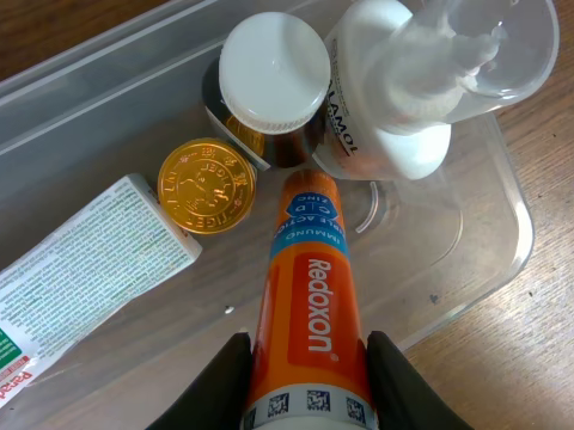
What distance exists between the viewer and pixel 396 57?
3.94 inches

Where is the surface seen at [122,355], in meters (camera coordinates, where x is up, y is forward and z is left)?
(-0.079, 0.223, 0.092)

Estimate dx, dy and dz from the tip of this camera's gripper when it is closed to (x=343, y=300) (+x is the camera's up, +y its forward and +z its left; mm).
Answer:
(12, 3, -9)

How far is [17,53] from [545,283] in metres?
0.339

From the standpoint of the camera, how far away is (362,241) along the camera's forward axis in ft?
0.762

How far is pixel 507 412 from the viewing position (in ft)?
0.851

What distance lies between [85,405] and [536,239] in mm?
294

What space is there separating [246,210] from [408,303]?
0.436ft

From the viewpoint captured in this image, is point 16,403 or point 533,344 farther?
point 533,344

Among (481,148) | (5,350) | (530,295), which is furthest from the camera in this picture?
(530,295)

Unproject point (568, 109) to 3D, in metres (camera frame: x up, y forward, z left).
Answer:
(0.069, 0.238, -0.183)

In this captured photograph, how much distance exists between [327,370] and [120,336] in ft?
0.591

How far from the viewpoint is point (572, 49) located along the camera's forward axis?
0.767ft

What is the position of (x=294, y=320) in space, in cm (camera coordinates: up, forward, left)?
(-2.4, 8.9, -0.2)

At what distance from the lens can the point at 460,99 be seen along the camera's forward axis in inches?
3.56

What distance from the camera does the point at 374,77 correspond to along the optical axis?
11.0 cm

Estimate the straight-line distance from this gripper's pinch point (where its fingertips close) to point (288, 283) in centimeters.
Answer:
1.8

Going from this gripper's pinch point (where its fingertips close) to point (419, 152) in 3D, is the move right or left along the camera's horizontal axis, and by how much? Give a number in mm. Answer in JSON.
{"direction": "right", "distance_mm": 38}

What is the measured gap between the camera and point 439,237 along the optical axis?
23.8cm

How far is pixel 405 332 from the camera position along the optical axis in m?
0.243

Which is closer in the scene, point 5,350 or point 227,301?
point 5,350

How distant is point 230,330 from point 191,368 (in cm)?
3.1

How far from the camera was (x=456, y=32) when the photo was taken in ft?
0.269

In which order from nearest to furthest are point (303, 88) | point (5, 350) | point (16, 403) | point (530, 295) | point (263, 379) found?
point (263, 379), point (303, 88), point (5, 350), point (16, 403), point (530, 295)

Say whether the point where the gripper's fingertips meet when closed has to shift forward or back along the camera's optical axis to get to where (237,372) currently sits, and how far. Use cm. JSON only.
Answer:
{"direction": "back", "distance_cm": 1.9}

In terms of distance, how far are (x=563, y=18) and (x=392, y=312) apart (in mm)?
214

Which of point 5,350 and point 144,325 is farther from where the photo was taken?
point 144,325
